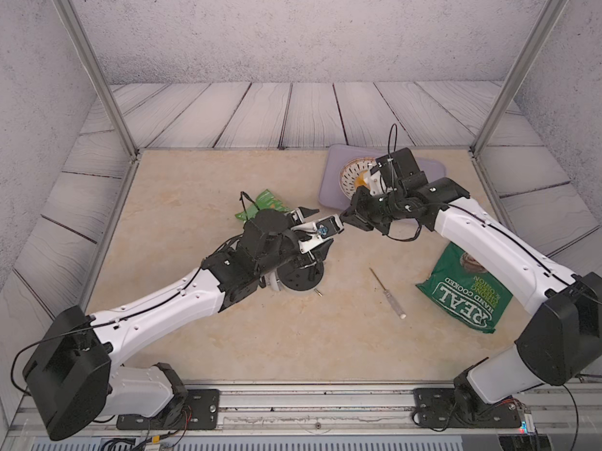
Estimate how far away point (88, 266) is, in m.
1.01
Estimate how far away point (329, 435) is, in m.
0.72
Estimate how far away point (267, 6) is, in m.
0.92
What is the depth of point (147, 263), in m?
0.97
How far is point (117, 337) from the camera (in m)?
0.44
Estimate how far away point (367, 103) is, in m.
1.13
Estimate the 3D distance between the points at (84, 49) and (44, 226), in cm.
46.8
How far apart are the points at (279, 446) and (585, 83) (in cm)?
101.3
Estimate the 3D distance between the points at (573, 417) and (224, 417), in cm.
68.9
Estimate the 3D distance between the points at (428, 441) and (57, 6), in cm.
124.7
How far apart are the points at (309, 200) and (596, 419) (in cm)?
77.9
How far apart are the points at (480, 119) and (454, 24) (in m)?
0.37
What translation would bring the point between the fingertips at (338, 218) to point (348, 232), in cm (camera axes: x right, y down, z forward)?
1.7, 2.6, -3.4
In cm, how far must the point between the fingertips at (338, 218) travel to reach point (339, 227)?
17.0
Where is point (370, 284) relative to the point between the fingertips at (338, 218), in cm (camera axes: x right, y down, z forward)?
9.5, 18.0, 10.7
